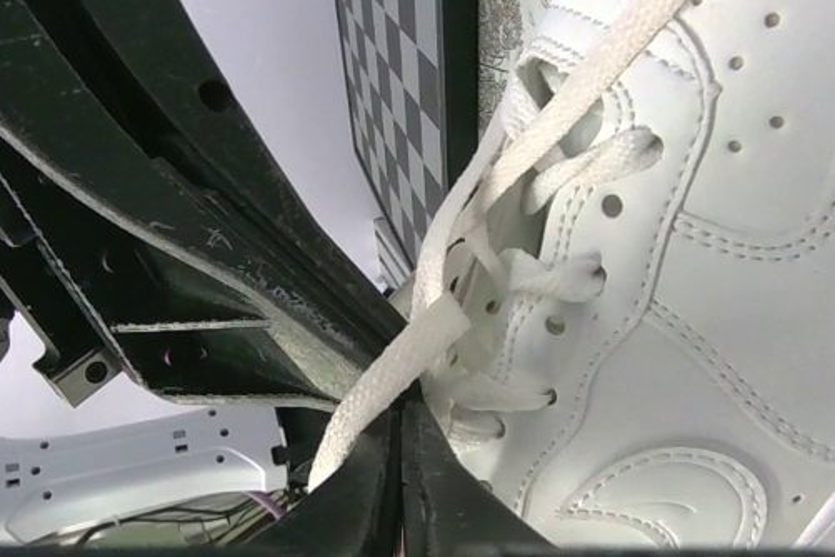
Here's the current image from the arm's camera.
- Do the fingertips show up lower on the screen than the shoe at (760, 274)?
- Yes.
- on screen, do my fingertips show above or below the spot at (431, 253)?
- Below.
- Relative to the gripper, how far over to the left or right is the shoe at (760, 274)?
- Right: 0.059 metres.
